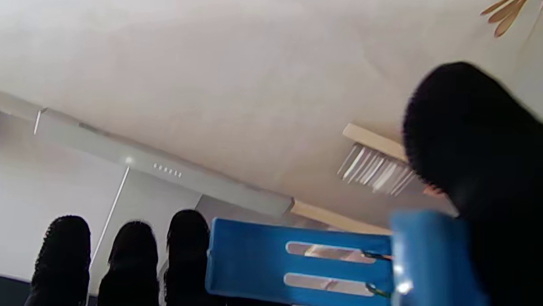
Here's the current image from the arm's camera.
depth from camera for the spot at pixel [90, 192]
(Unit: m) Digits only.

0.719

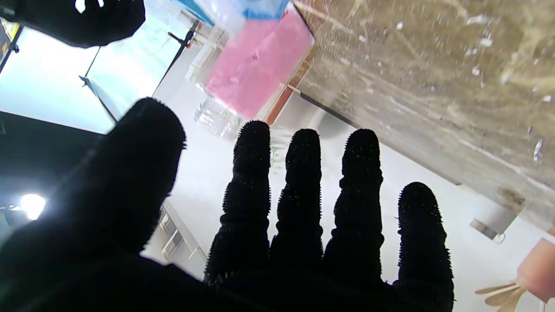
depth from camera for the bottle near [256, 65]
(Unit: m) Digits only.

0.205

